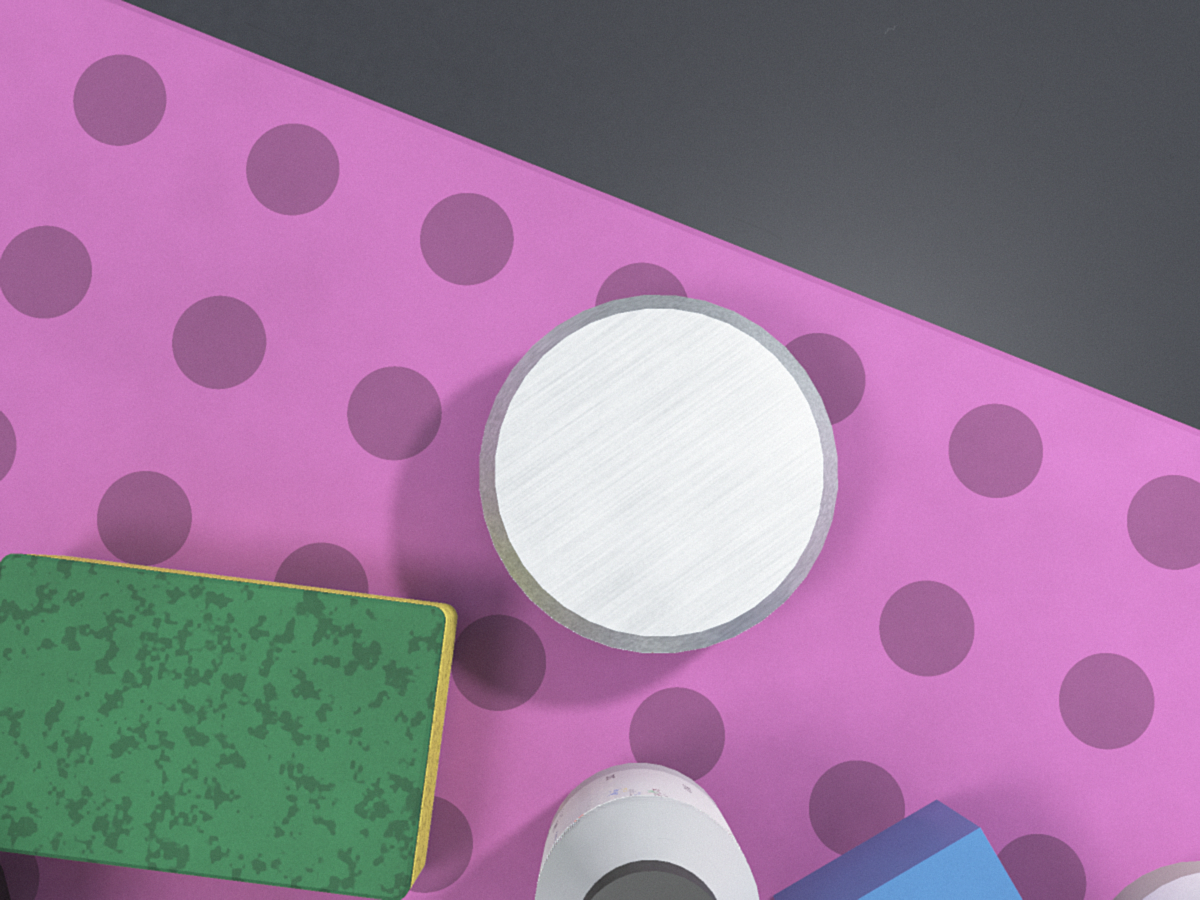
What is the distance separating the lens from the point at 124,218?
43.7 cm

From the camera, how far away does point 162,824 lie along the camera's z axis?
0.39 meters

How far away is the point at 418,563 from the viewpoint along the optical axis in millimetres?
430

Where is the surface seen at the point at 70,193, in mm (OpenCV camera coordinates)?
(-137, -66, 437)

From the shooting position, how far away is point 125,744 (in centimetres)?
38.8

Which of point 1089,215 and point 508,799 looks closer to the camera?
point 508,799

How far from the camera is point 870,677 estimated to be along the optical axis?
0.43 metres

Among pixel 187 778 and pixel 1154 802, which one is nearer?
pixel 187 778

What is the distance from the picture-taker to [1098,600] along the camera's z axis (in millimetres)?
429

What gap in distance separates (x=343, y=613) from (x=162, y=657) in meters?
0.04

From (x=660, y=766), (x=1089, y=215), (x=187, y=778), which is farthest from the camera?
(x=1089, y=215)

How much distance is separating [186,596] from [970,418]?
19.9cm

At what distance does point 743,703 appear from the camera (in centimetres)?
42.7

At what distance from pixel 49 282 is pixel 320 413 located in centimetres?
7.8

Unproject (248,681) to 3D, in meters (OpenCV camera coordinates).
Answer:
(-0.081, 0.053, 0.389)

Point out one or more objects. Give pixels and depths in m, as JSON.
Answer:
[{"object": "sponge", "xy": [219, 724], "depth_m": 0.388}]

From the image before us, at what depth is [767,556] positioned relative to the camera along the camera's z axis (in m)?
0.40

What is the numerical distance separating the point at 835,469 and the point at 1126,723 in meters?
0.10
